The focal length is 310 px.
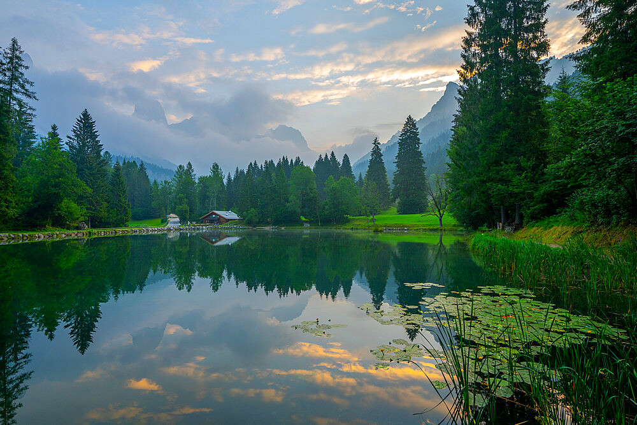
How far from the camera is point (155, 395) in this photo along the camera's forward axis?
5.13 m

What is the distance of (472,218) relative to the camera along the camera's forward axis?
1463 inches

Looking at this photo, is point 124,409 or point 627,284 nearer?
point 124,409

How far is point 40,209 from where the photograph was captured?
40.6m

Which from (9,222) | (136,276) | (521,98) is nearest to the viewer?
(136,276)

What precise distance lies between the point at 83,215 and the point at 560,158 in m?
61.0

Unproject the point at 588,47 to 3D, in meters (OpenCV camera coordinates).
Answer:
(17.43, -10.64, 19.97)

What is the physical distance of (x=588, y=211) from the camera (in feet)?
48.2

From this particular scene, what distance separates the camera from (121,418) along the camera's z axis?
14.7 ft

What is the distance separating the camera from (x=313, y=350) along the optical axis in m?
6.93

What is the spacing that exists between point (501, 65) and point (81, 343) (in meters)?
31.1

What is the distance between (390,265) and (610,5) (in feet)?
59.6

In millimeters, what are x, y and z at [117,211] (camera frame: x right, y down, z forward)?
(-40021, -127, 61688)

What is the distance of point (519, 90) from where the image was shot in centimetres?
2356

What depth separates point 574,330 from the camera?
265 inches

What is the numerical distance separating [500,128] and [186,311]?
84.1 ft

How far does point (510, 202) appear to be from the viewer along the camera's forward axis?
23.6 metres

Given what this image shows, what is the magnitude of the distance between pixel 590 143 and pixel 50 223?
56179mm

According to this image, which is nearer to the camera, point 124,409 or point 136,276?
point 124,409

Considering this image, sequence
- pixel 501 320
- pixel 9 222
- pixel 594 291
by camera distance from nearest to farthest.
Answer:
pixel 501 320 < pixel 594 291 < pixel 9 222

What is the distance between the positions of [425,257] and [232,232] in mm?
47548

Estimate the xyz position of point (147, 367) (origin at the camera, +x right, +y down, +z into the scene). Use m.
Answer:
(-3.42, 3.11, 6.20)

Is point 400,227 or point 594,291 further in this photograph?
point 400,227
